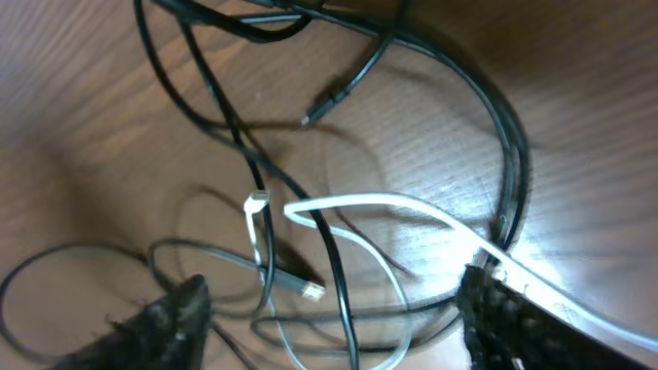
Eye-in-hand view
the point at (x=592, y=22) camera distance ... 5.0 inches
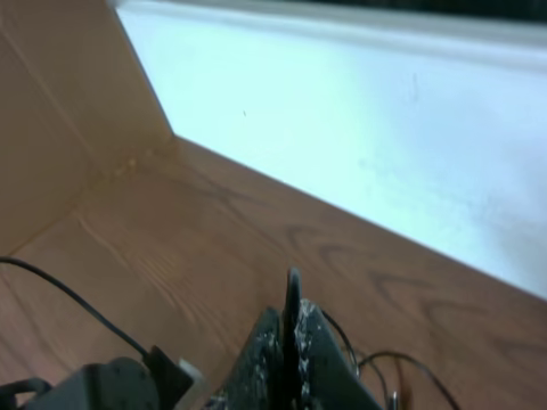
the point at (x=91, y=122) camera distance ... 35.1 inches
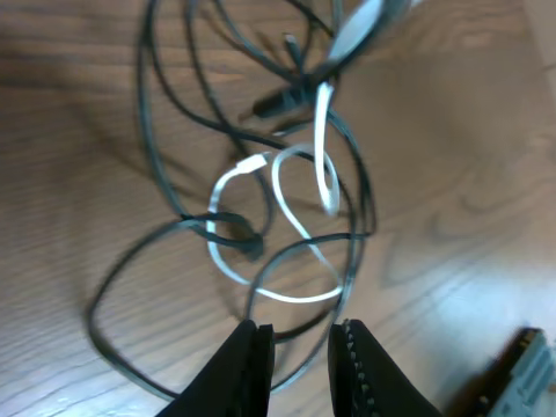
the point at (x=418, y=236) camera distance ... 15.6 inches
